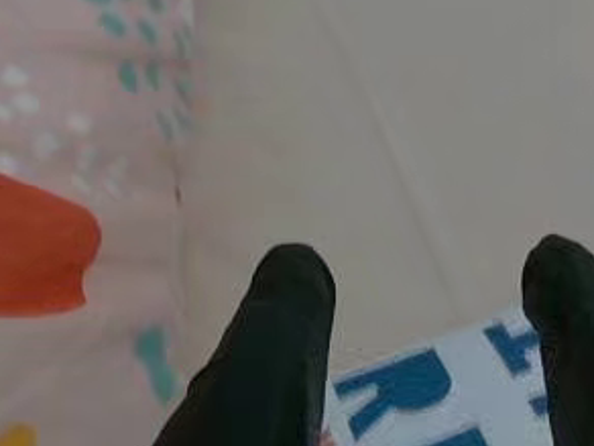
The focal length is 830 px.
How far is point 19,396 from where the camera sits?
192mm

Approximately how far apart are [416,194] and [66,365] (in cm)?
18.4

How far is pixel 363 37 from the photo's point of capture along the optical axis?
0.428 metres

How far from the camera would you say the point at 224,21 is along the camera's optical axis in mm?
445

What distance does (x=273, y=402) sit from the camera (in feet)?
0.249

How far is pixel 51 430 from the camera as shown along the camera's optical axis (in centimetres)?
19.4

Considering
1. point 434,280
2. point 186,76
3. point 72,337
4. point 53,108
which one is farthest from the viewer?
point 186,76

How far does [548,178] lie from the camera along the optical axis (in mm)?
351

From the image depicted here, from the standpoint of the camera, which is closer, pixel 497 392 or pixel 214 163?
pixel 497 392

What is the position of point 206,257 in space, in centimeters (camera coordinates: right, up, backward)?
(-3.6, -1.3, -34.0)

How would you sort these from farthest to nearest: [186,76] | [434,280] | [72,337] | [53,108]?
1. [186,76]
2. [434,280]
3. [53,108]
4. [72,337]

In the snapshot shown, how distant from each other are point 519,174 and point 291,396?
11.63 inches

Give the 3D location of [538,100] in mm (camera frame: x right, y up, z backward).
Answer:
(115, 58, -386)

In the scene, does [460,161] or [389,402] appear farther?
[460,161]

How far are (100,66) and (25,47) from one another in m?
0.031

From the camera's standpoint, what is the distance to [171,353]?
0.865 feet

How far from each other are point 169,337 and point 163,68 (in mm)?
128

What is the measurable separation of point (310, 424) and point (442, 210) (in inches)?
10.64

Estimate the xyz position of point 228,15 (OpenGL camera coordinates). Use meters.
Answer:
(-0.037, 0.113, -0.449)

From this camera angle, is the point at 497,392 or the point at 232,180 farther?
the point at 232,180

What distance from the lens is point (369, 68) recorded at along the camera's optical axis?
411 millimetres

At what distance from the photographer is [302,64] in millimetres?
417

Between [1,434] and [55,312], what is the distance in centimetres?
4.0
